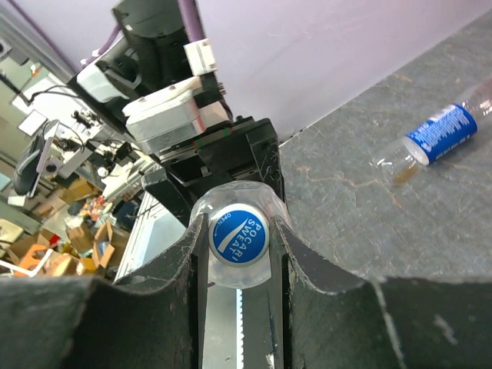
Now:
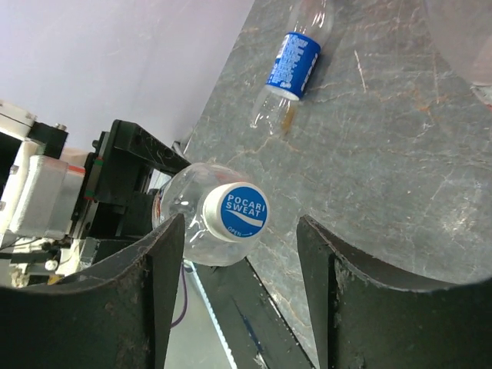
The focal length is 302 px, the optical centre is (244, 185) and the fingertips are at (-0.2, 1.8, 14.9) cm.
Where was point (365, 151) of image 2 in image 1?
[475, 244]
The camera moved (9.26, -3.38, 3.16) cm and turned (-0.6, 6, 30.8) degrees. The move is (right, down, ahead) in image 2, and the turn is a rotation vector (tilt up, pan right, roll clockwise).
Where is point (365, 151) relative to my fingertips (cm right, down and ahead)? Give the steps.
In image 1: (475, 244)
Lens distortion: small
Corrected for the turn = (475, 244) rotated by (0.6, -6, -30.8) degrees = (427, 127)
Disparity in x = 427 − 365 = 62 px
Pixels from centre = 427 − 244 = 183 px
Depth = (focal length × move right − pixels from centre × move ahead) / disparity = (302 × 9.26 − 183 × 3.16) / 62 = (2796.52 − 578.28) / 62 = 2218.24 / 62 = 35.8 cm
Right of the camera = (x − centre x) × depth / focal length = (365 − 244) × 35.8 / 302 = 14.3 cm
Down from the camera = (y − centre y) × depth / focal length = (151 − 185) × 35.8 / 302 = -4.0 cm
From the fingertips = (right, down, depth) − fingertips = (14.3, -4.0, 35.8) − (-0.2, 1.8, 14.9) = (14.5, -5.8, 20.9) cm
Between the fingers? no
